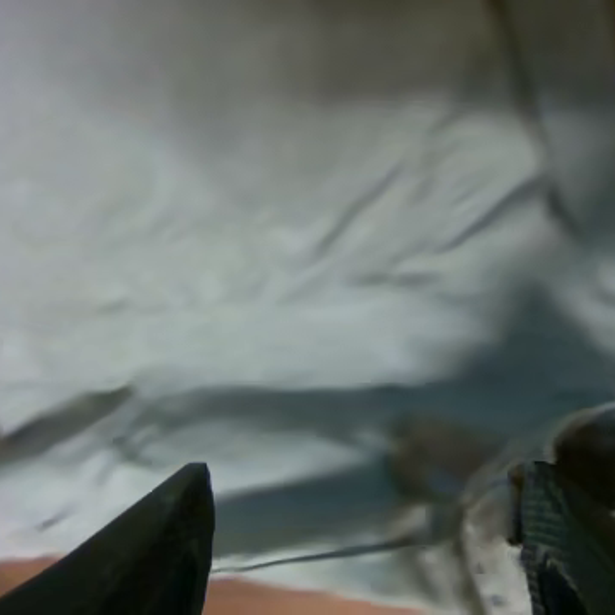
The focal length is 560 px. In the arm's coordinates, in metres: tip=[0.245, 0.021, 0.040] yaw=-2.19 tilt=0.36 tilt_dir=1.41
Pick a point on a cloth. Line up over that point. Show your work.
Cloth: at (224, 233)
Going straight down, the gripper lands at: (435, 336)
Error right in the picture ≈ -0.057 m
Error up in the picture ≈ 0.017 m
Picture right, in the arm's axes = (cos(yaw), sin(yaw)) = (cos(-2.19), sin(-2.19)) = (-0.580, -0.814)
Picture up, in the arm's axes = (-sin(yaw), cos(yaw)) = (0.814, -0.580)
Move = error right * picture right + error up * picture up = -0.057 * (-0.580, -0.814) + 0.017 * (0.814, -0.580) = (0.047, 0.037) m
Target = tip + move = (0.245, 0.021) + (0.047, 0.037) = (0.292, 0.058) m
Distance to move = sqrt(0.047^2 + 0.037^2) = 0.060 m
Lined up before the move (within 0.02 m)? 0.060 >= 0.02, so no
